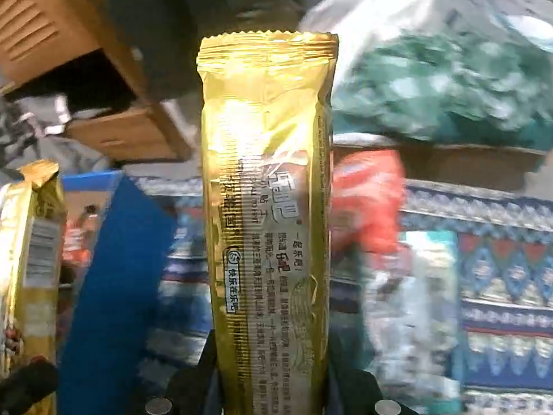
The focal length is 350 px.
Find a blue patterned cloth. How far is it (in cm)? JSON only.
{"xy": [550, 311], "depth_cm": 24.3}
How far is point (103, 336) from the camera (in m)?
0.28
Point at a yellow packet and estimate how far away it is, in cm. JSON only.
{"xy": [267, 84], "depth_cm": 8.3}
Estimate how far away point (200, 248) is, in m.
0.36
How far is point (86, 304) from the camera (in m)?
0.26
